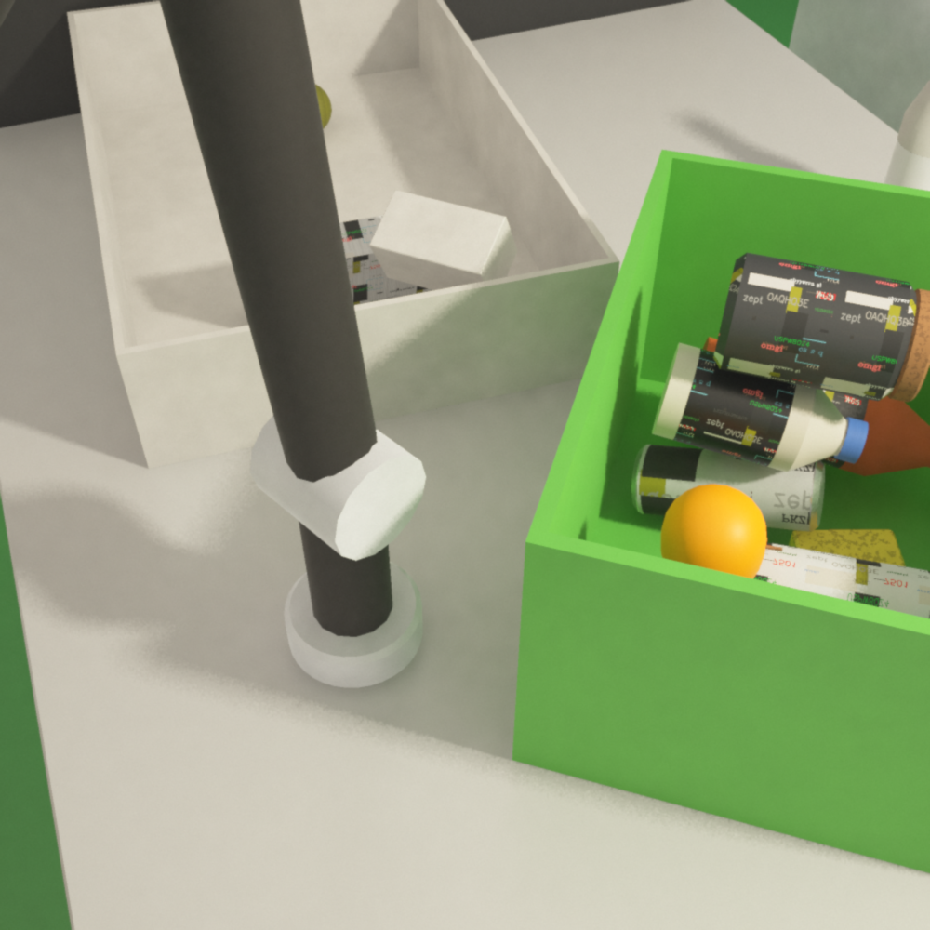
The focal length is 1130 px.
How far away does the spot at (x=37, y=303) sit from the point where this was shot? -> 107.0 centimetres or so.
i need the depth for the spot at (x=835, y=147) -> Depth: 126.8 centimetres.
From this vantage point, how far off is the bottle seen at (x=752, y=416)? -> Somewhere near 76.1 centimetres.
